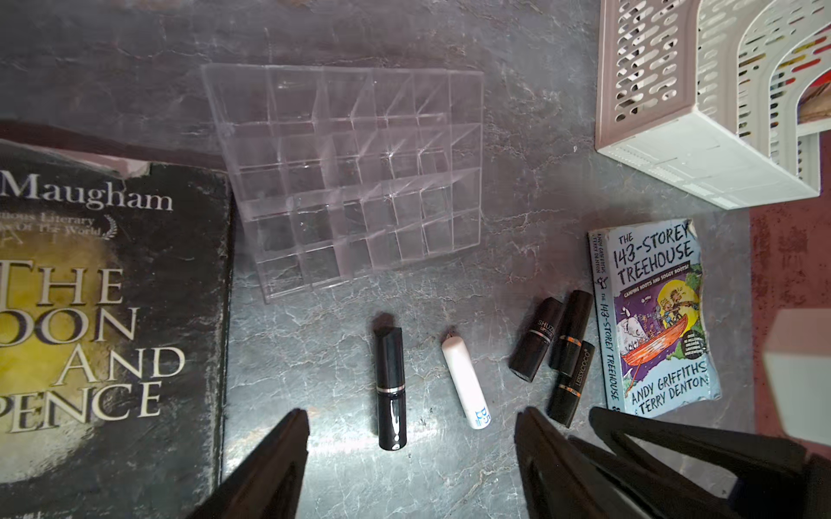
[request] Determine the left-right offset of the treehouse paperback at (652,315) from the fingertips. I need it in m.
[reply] right by 0.265 m
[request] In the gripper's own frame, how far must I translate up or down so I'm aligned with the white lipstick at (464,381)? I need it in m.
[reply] down by 0.098 m
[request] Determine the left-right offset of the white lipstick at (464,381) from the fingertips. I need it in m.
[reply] right by 0.042 m
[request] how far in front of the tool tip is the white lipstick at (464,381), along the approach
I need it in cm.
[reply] 10.2 cm
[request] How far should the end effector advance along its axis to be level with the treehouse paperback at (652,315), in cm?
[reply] 19.7 cm
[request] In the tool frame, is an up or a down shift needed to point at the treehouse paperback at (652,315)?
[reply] down
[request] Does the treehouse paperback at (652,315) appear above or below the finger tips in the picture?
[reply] above
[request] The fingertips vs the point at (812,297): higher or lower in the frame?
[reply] lower
